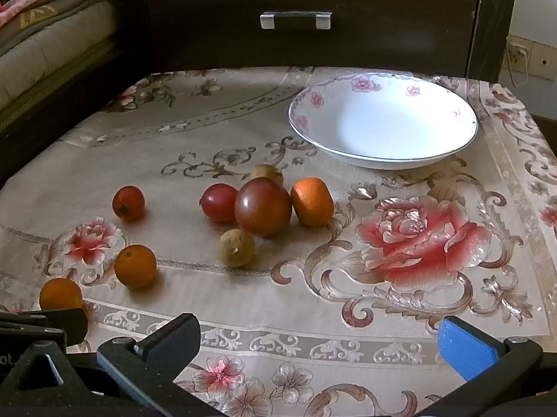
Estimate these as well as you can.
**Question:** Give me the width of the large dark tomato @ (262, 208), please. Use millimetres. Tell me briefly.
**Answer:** The large dark tomato @ (262, 208) is roughly 40 mm across.

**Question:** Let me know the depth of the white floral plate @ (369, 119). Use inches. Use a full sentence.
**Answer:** The white floral plate @ (369, 119) has a depth from the camera of 14.9 in.

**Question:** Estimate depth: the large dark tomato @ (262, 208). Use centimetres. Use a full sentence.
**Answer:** From the lens, the large dark tomato @ (262, 208) is about 24.7 cm away.

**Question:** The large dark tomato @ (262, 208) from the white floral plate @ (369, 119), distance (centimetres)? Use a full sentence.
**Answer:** The actual distance between the large dark tomato @ (262, 208) and the white floral plate @ (369, 119) is close to 19.1 cm.

